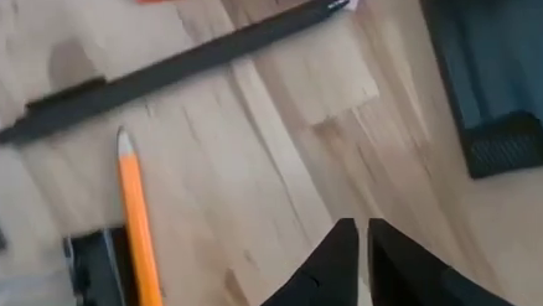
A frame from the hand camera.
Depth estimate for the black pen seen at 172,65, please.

16 cm.

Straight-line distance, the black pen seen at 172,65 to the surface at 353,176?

It's about 8 cm.

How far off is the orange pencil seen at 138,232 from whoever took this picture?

15 cm or so.

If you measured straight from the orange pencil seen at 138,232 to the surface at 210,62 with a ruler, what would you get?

Best guess: 7 cm.

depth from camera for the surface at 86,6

It's 17 cm away.

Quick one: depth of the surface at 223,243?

Maybe 16 cm.

